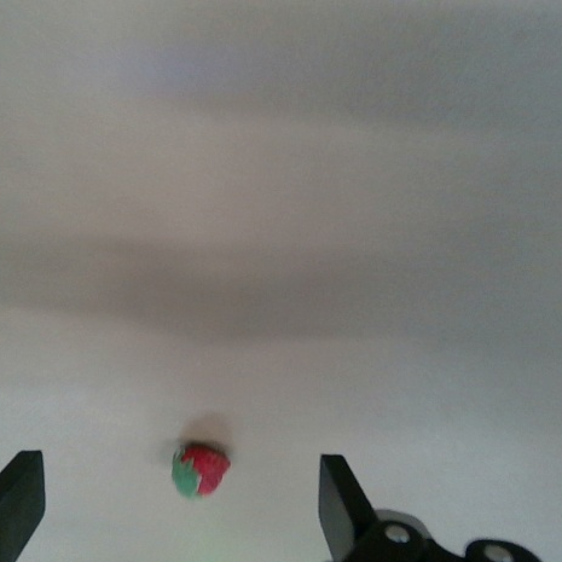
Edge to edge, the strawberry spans 3.5 centimeters.
